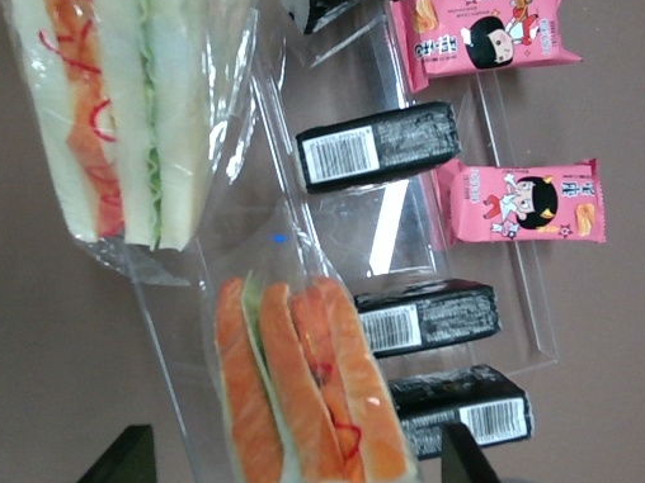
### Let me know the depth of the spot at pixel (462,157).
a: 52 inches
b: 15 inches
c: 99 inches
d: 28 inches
b: 15 inches

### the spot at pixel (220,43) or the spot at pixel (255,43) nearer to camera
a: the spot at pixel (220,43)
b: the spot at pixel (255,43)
a: the spot at pixel (220,43)

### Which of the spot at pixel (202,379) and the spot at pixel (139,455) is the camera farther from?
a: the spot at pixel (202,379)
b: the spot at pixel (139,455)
a: the spot at pixel (202,379)

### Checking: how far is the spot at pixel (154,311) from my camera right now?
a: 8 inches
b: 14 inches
b: 14 inches

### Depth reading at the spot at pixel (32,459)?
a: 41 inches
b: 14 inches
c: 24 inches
b: 14 inches

